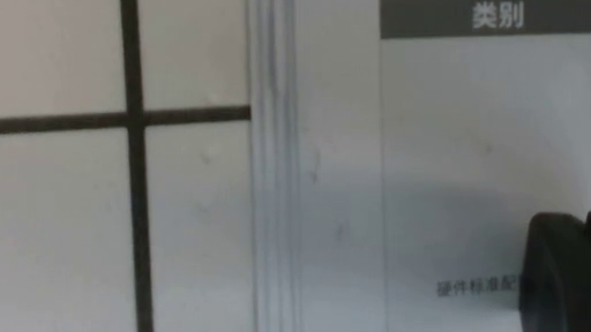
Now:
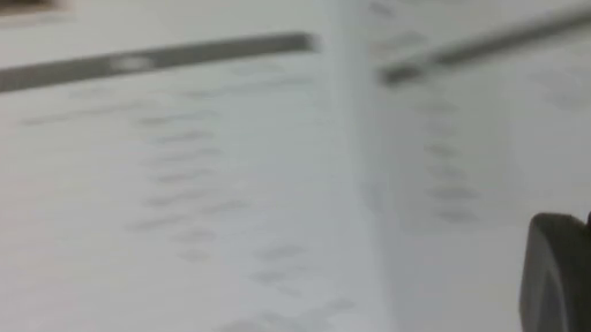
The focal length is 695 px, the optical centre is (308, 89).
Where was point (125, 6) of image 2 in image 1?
out of view
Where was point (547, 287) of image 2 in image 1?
on the gripper
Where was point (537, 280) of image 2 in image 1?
on the gripper
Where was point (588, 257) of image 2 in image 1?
on the gripper
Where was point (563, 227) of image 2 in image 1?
on the gripper
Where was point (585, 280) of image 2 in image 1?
on the gripper
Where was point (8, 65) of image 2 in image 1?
out of view
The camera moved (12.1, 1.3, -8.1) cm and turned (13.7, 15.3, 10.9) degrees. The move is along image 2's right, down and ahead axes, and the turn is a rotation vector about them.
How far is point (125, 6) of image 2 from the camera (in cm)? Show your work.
In image 1: out of view, so can't triangulate
Depth by eye ≈ 23.9 cm
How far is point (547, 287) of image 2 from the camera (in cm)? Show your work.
In image 1: it moves with the camera, so can't triangulate
Depth by eye ≈ 10.0 cm
